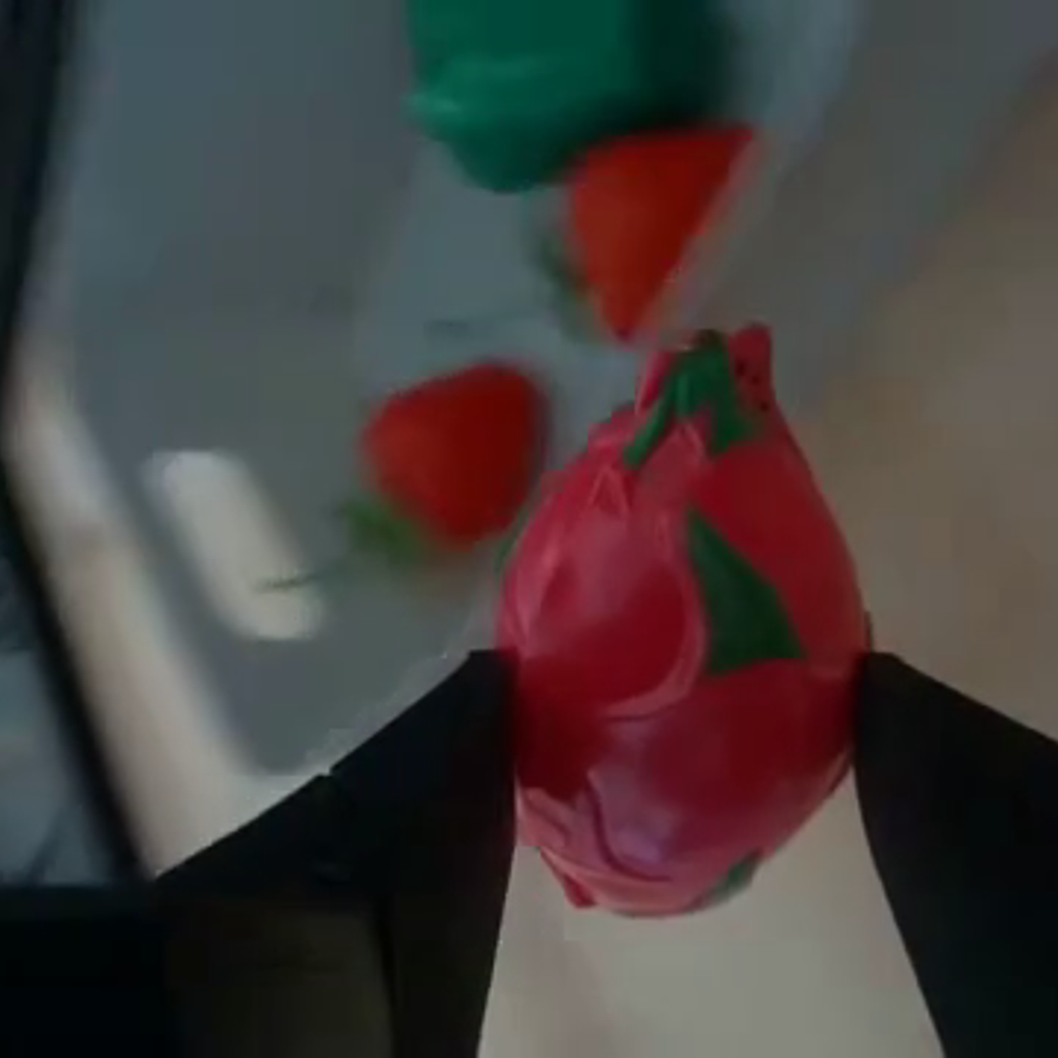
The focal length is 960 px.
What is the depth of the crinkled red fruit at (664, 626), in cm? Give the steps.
Physical size ≈ 3.8 cm
Endpoints: (501, 644), (863, 605)
Size in the image = √((863 − 501)² + (644 − 605)²) = 364 px
Distance = focal length × physical size ÷ size in the image = 960 × 3.8 ÷ 364 = 10.0 cm
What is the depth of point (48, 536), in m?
0.510
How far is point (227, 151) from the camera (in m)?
0.221
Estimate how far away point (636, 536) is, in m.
0.094
